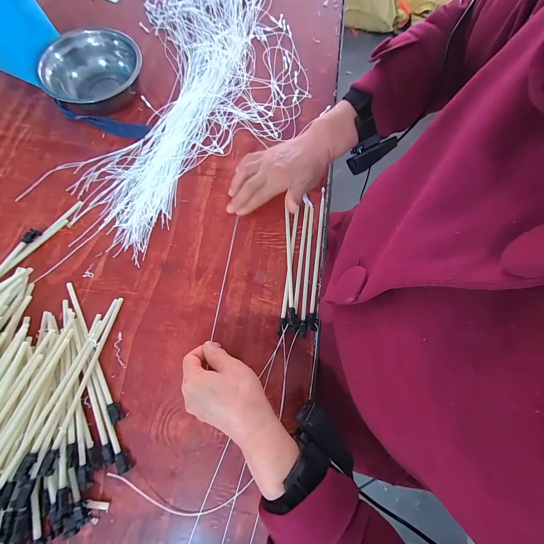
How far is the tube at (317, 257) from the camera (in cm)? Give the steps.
Endpoints: (322, 187), (311, 330)
True size ≈ 21.7 cm
Size in the image = sqrt((322 - 311)^2 + (330 - 187)^2) = 143 px
Focal length ≈ 240 px
Distance = focal length * true size / size in the image = 240 * 21.7 / 143 = 36.4 cm
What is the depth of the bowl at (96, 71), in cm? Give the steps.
Endpoints: (37, 71), (140, 71)
True size ≈ 18.2 cm
Size in the image = 140 - 37 = 103 px
Distance = focal length * true size / size in the image = 240 * 18.2 / 103 = 42.4 cm
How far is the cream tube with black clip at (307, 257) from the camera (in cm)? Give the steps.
Endpoints: (308, 199), (304, 336)
True size ≈ 20.4 cm
Size in the image = sqrt((308 - 304)^2 + (336 - 199)^2) = 137 px
Distance = focal length * true size / size in the image = 240 * 20.4 / 137 = 35.7 cm
